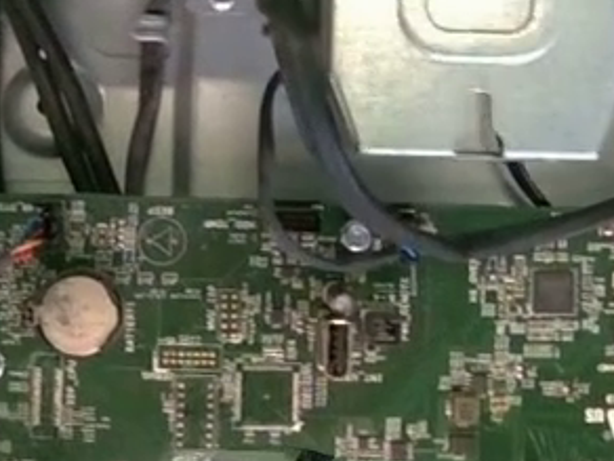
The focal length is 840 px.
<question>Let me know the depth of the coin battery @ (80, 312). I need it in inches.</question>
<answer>8 in</answer>
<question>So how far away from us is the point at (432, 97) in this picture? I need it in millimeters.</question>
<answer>138 mm</answer>
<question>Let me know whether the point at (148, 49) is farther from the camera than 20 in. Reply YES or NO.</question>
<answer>NO</answer>
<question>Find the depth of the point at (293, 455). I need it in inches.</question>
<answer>9 in</answer>
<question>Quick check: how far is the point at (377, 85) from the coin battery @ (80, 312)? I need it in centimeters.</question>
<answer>11 cm</answer>
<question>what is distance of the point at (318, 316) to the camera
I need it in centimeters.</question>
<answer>22 cm</answer>
